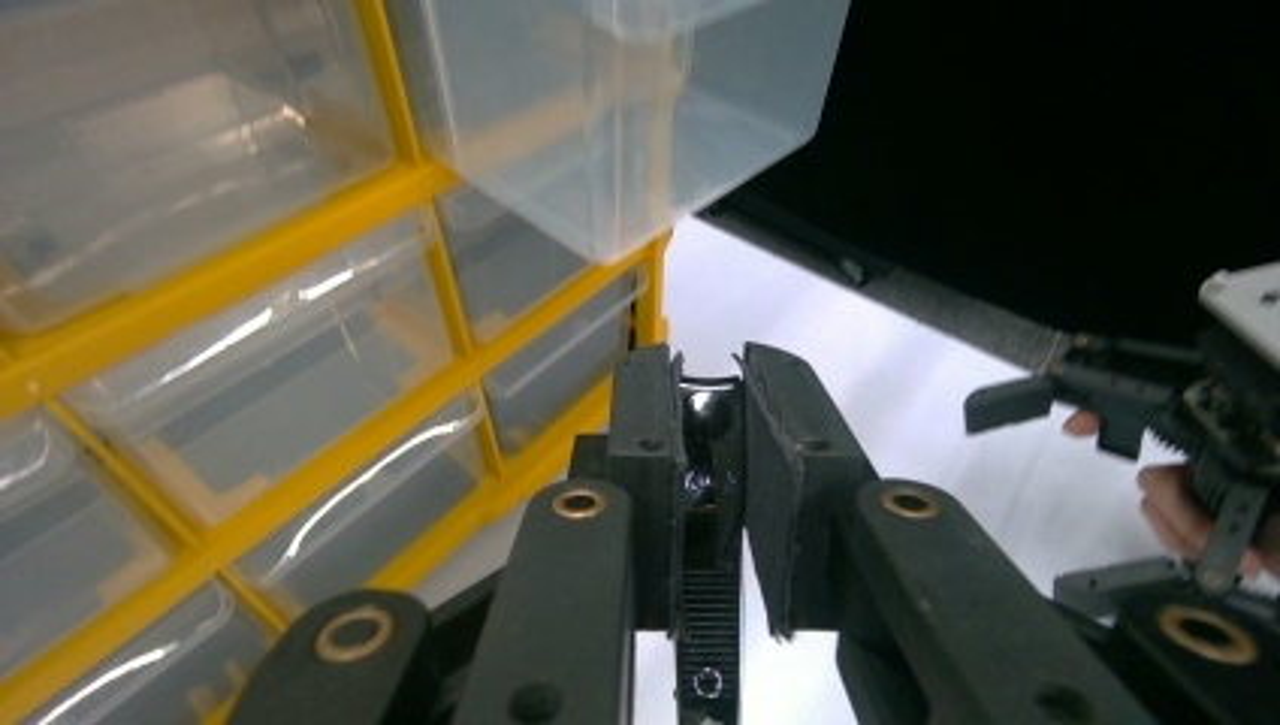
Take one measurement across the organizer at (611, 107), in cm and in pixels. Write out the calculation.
True size ≈ 13.4 cm
Edge pixels: (421, 131), (813, 131)
Apparent size = 813 - 421 = 392 px
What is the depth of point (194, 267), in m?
0.186
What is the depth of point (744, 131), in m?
0.201
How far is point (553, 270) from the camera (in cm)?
31.1
